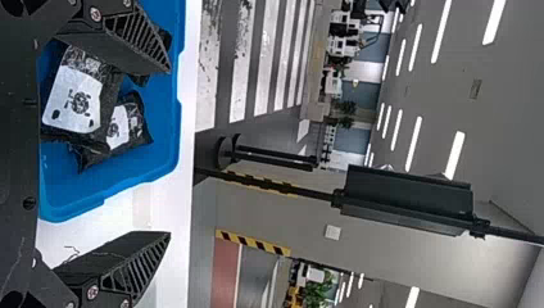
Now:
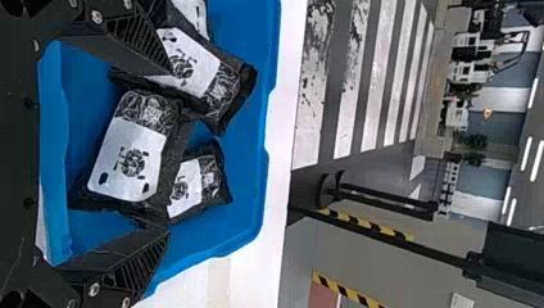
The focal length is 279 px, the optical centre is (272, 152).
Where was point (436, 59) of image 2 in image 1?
[317, 32]
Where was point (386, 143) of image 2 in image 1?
[276, 107]
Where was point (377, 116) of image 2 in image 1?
[268, 82]
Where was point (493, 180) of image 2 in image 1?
[359, 139]
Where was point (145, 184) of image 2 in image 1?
[90, 120]
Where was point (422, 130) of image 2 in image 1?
[307, 96]
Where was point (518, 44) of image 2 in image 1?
[376, 25]
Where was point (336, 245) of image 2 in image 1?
[235, 202]
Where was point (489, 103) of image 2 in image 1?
[356, 74]
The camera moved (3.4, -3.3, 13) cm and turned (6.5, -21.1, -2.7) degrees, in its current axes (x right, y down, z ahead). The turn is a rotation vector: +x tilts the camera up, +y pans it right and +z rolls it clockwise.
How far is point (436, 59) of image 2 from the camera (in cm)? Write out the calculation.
In image 1: (317, 32)
Lens distortion: small
Without the rotation = (317, 32) rotated by (-6.5, 21.1, 2.7) degrees = (436, 59)
Shift in x = 436 - 436 = 0 px, too small to triangulate
Depth by eye ≈ 598.8 cm
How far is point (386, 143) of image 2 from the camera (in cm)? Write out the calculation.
In image 1: (276, 107)
Lens distortion: small
Without the rotation = (276, 107) rotated by (-6.5, 21.1, 2.7) degrees = (385, 140)
Shift in y = 140 - 143 = -3 px, too small to triangulate
Depth by eye ≈ 406.4 cm
